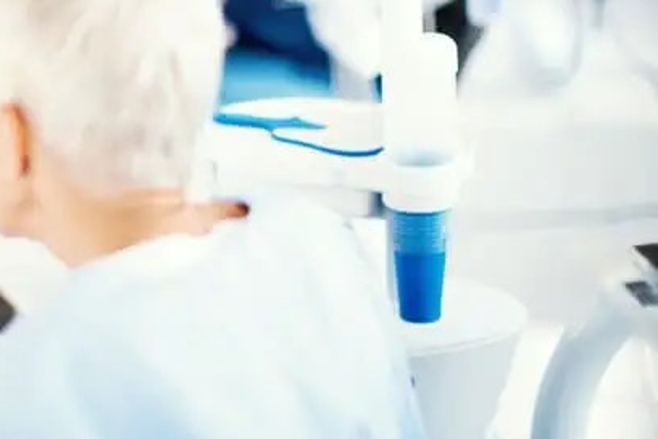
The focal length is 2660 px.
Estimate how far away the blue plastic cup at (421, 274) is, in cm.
274.1
